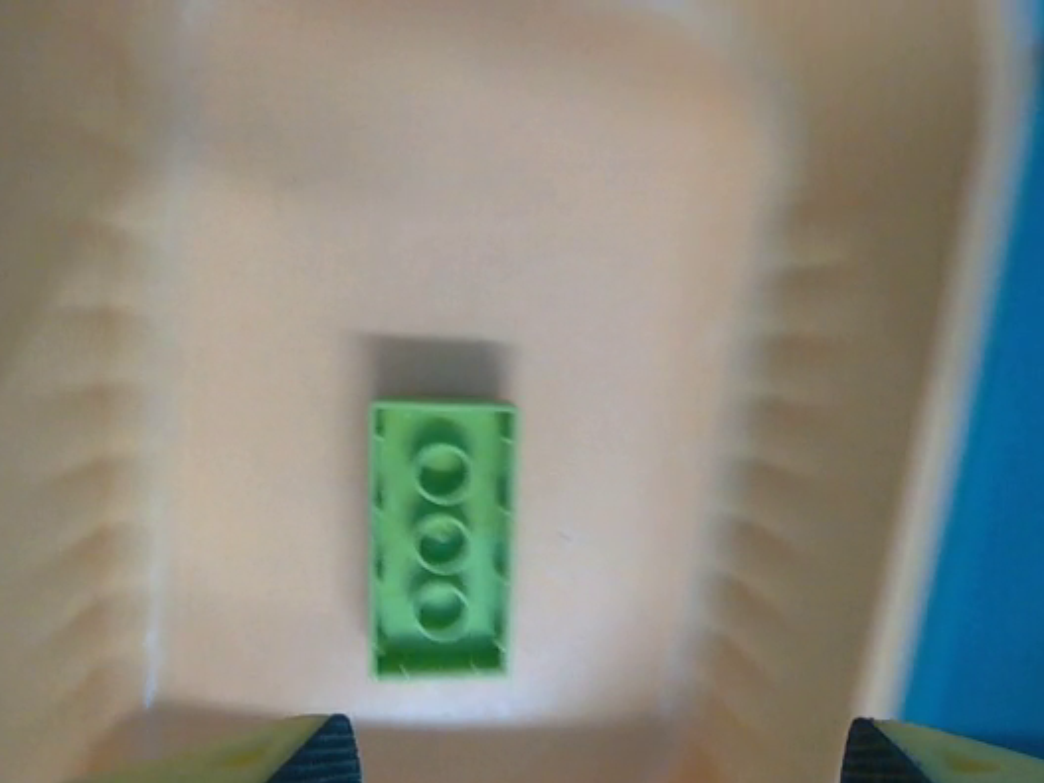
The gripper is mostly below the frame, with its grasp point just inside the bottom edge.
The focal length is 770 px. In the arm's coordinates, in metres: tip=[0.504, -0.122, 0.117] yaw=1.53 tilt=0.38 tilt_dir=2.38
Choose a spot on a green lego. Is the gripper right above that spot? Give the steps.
Green lego: at (441, 540)
Going straight down, the gripper lands at: (503, 551)
Offset right in the picture ≈ -0.014 m
Offset up in the picture ≈ 0.003 m
Picture right, in the arm's axes = (cos(yaw), sin(yaw)) = (cos(1.53), sin(1.53)) = (0.041, 0.999)
Picture up, in the arm's axes = (-sin(yaw), cos(yaw)) = (-0.999, 0.041)
Move = offset right × picture right + offset up × picture up = -0.014 × (0.041, 0.999) + 0.003 × (-0.999, 0.041) = (-0.004, -0.014) m
Target = tip + move = (0.504, -0.122) + (-0.004, -0.014) = (0.500, -0.136) m
Distance to move = √((-0.004)² + (-0.014)²) = 0.015 m
Lined up (within 0.02 m)? 0.015 < 0.02, so yes
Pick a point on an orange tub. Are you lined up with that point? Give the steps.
Orange tub: at (827, 396)
Going straight down, the gripper lands at: (503, 551)
Offset right in the picture ≈ 0.063 m
Offset up in the picture ≈ 0.037 m
Picture right, in the arm's axes = (cos(yaw), sin(yaw)) = (cos(1.53), sin(1.53)) = (0.041, 0.999)
Picture up, in the arm's axes = (-sin(yaw), cos(yaw)) = (-0.999, 0.041)
Move = offset right × picture right + offset up × picture up = 0.063 × (0.041, 0.999) + 0.037 × (-0.999, 0.041) = (-0.034, 0.064) m
Target = tip + move = (0.504, -0.122) + (-0.034, 0.064) = (0.470, -0.058) m
Distance to move = √((-0.034)² + 0.064²) = 0.072 m
Lined up (within 0.02 m)? 0.072 ≥ 0.02, so no
